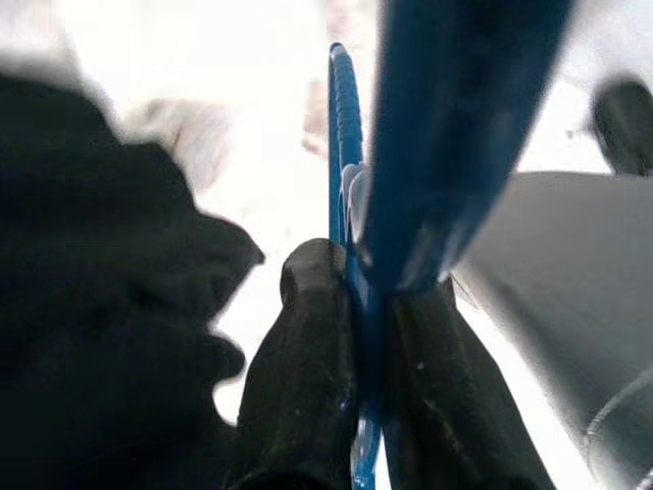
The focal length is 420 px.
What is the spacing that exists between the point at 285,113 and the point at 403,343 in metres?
0.59

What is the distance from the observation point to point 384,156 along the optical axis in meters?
0.06

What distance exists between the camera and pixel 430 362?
6.0cm

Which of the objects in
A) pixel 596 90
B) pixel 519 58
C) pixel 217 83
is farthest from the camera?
pixel 217 83

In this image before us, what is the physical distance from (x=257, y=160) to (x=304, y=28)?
0.658 ft

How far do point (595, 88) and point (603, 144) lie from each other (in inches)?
2.75

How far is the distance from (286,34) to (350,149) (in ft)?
1.85

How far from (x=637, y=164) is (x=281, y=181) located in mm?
471

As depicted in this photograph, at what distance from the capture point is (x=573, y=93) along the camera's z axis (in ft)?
1.69

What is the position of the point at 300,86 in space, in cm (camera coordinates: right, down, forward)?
(-4.2, -22.8, 60.4)

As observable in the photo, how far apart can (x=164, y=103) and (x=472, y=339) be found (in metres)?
0.69

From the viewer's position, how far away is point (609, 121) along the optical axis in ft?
1.67

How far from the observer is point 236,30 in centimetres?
60.8

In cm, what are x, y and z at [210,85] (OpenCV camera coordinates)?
(-18.1, -24.0, 63.0)

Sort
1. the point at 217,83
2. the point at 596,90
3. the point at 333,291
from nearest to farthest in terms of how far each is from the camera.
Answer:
1. the point at 333,291
2. the point at 596,90
3. the point at 217,83

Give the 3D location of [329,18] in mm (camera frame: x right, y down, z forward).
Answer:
(0, -314, 579)

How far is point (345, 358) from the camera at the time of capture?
0.198 ft

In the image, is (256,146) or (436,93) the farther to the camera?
(256,146)

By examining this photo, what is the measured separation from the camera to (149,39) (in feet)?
2.09

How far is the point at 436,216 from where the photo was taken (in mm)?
61

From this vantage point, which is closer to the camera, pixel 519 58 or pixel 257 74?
pixel 519 58

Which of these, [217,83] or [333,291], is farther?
[217,83]

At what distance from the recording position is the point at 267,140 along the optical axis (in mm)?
628
